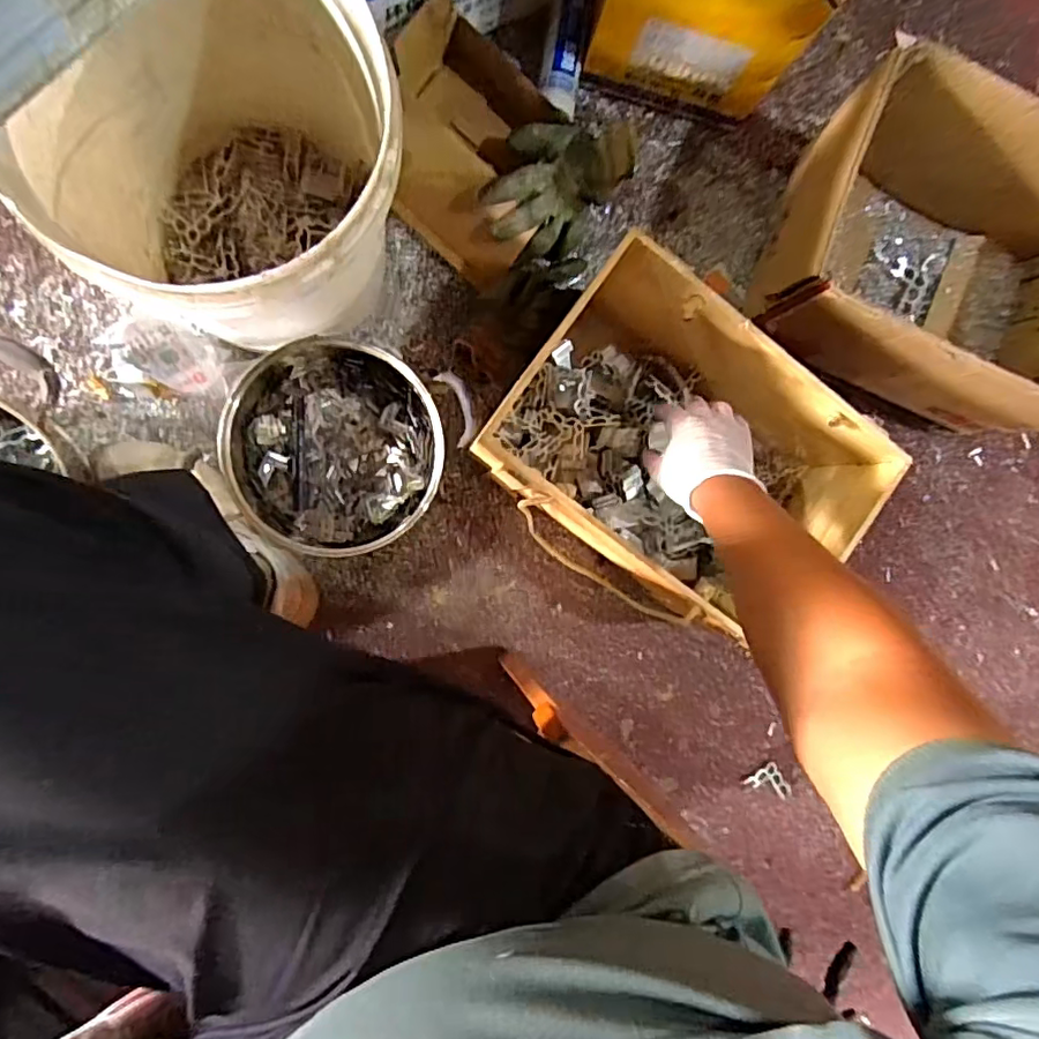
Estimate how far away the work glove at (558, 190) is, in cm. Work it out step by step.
Opposite edges: (492, 236), (632, 127)
Actual size ≈ 20.1 cm
Size in the image = sqrt((632 - 492)^2 + (236 - 127)^2) = 177 px
Focal length ≈ 640 px
Depth = focal length * actual size / size in the image = 640 * 20.1 / 177 = 72.7 cm
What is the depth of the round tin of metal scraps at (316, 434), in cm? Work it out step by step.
Opposite edges: (215, 447), (446, 447)
Actual size ≈ 26.2 cm
Size in the image = 446 - 215 = 231 px
Depth = focal length * actual size / size in the image = 640 * 26.2 / 231 = 72.6 cm
